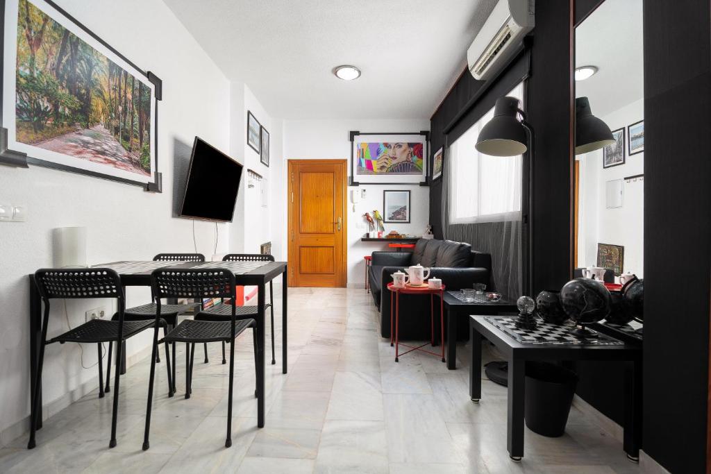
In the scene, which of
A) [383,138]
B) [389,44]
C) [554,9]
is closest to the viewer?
[554,9]

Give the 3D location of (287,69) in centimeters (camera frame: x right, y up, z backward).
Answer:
(-81, 199, -414)

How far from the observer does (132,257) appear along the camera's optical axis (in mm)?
2529

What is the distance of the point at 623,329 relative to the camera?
1.65 meters

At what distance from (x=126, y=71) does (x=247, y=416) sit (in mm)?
2398

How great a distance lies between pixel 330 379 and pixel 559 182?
1.92 meters

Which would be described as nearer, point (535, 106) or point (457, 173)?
point (535, 106)

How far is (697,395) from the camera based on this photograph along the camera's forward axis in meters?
1.17

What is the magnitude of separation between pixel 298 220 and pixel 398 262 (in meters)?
2.01

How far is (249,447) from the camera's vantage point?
5.16 ft

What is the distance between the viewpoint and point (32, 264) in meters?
1.74

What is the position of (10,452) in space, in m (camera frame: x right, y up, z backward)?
(-1.53, -0.96, -1.54)

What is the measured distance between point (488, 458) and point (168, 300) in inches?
95.4

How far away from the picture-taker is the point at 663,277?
1319 millimetres

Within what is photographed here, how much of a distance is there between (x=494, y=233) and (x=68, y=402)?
130 inches

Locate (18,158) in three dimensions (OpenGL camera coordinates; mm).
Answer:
(-1572, 366, -1623)

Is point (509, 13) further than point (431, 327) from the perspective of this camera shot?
No

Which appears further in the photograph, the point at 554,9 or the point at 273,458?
the point at 554,9

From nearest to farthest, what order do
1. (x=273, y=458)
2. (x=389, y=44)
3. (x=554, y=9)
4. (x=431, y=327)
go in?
(x=273, y=458) → (x=554, y=9) → (x=431, y=327) → (x=389, y=44)

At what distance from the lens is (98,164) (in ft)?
7.11

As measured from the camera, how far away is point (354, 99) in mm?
5109

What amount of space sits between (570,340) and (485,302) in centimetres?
96

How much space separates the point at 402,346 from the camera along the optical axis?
2.98 meters
